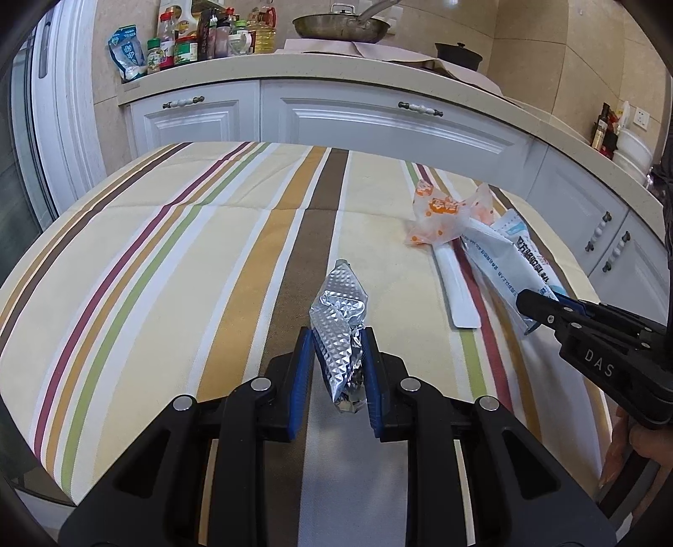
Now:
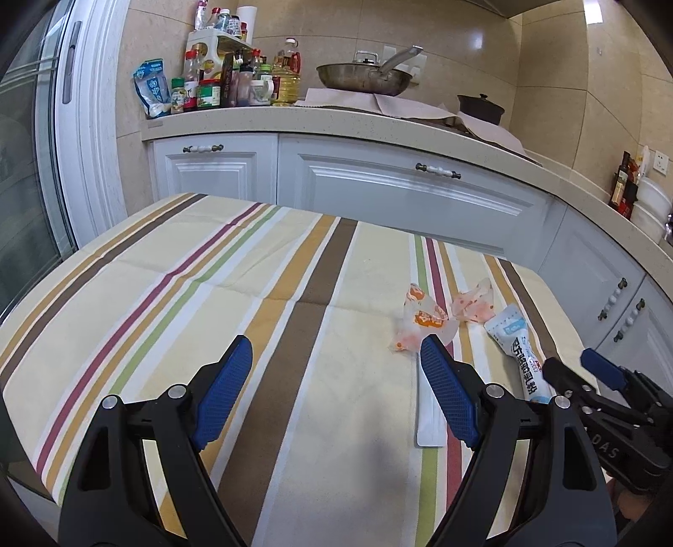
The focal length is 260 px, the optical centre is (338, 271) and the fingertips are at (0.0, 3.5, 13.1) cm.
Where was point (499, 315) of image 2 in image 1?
[499, 220]
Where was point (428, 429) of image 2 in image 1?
[460, 308]
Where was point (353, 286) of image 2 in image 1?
[357, 196]
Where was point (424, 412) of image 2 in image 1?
[453, 294]
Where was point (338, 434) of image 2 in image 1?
[374, 320]
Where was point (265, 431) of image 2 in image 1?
[295, 328]
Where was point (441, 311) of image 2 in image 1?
[452, 201]
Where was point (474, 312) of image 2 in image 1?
[477, 214]
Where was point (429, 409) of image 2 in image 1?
[457, 291]
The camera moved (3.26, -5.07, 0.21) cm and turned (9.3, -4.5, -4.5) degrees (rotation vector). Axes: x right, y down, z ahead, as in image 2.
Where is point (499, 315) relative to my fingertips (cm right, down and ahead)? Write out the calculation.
Same point in image 1: (499, 220)
Lens distortion: too large to triangulate
Estimated depth: about 24.1 cm
Right of the camera: about 17.6 cm
Down from the camera: about 4.7 cm
From the fingertips = (right, down, depth) - fingertips = (17.6, 4.7, 24.1) - (0.0, 3.5, 13.1) = (17.6, 1.2, 11.0) cm
Between the fingers? no
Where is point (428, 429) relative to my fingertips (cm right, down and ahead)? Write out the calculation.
Same point in image 1: (460, 308)
Lens distortion: too large to triangulate
Estimated depth: about 15.1 cm
Right of the camera: about 6.4 cm
Down from the camera: about 11.1 cm
From the fingertips = (right, down, depth) - fingertips = (6.4, 11.1, 15.1) - (0.0, 3.5, 13.1) = (6.4, 7.6, 2.0) cm
Between the fingers? no
